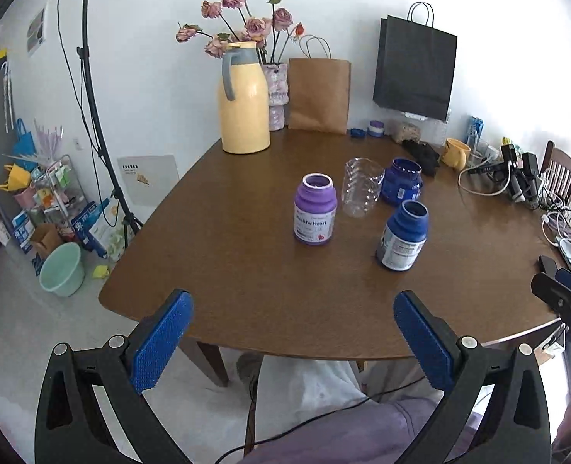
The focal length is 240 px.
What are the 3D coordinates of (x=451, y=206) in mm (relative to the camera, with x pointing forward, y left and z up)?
(460, -393, 57)

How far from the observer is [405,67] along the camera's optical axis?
53.9cm

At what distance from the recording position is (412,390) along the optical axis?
1.005 ft

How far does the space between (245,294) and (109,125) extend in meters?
1.26

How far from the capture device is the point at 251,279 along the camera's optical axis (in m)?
0.33

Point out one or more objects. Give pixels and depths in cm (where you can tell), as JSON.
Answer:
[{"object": "clear ribbed plastic cup", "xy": [362, 187]}, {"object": "dark blue jar", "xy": [402, 181], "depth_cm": 41.2}, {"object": "purple jar", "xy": [314, 210], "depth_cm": 32.9}, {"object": "black bag", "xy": [414, 73], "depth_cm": 54.3}, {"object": "brown paper bag", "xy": [319, 92], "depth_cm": 69.6}, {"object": "brown table", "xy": [255, 286], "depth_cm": 31.9}]

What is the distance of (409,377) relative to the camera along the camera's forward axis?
336 millimetres

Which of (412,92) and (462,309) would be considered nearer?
(462,309)

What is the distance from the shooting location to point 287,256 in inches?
14.11

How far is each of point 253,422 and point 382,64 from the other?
3.120 feet

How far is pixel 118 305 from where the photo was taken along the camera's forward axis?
0.28 m

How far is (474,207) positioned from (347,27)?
69.6 cm

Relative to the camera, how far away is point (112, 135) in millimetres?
956

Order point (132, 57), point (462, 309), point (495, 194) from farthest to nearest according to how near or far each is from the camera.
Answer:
point (132, 57) > point (495, 194) > point (462, 309)

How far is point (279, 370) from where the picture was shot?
344mm

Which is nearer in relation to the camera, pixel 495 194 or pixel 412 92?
pixel 495 194

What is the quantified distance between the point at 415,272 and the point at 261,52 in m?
0.73

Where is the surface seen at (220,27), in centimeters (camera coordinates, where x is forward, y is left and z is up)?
(61.0, 24.9, 75.3)
